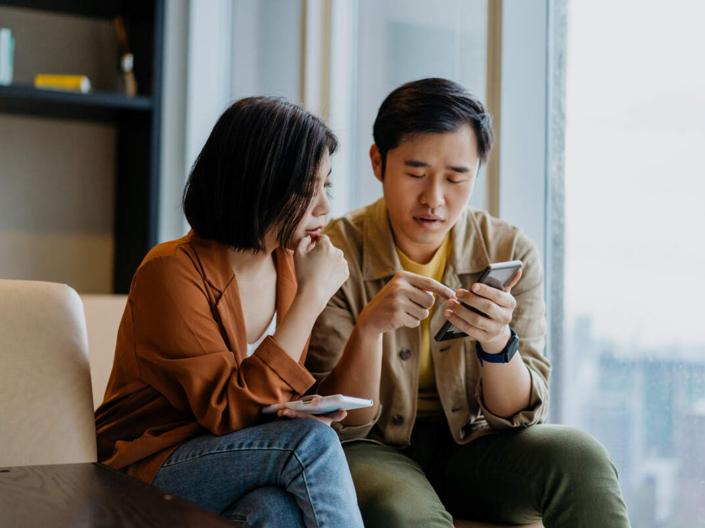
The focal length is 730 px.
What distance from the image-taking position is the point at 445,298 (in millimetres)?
1334

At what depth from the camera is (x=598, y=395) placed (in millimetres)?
1698

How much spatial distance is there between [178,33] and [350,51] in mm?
770

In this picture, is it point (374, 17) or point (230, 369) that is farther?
point (374, 17)

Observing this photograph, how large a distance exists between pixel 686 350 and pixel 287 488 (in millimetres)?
904

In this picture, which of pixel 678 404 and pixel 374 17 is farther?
pixel 374 17

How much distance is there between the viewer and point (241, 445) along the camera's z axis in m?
1.06

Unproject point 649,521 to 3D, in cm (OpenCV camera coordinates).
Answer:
(64, 55, 156)

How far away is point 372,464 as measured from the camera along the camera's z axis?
1.28 meters

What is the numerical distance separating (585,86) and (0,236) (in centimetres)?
217

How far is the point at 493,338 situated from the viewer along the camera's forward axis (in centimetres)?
129

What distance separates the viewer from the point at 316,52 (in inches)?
108

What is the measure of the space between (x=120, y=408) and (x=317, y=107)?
166 cm

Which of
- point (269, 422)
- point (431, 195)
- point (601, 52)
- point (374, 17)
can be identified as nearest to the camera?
point (269, 422)

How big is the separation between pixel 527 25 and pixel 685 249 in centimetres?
70

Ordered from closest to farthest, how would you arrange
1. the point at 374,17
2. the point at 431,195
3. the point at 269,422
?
the point at 269,422 < the point at 431,195 < the point at 374,17

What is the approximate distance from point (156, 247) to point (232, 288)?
0.52 feet

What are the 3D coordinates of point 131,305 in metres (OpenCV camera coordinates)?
(-0.39, 0.07, 1.27)

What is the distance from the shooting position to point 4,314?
124 centimetres

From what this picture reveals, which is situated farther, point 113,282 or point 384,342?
point 113,282

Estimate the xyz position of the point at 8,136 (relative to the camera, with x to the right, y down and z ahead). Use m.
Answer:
(-1.31, -0.49, 2.76)

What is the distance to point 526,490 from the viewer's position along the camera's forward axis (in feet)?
4.14

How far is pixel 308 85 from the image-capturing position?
2.72 m
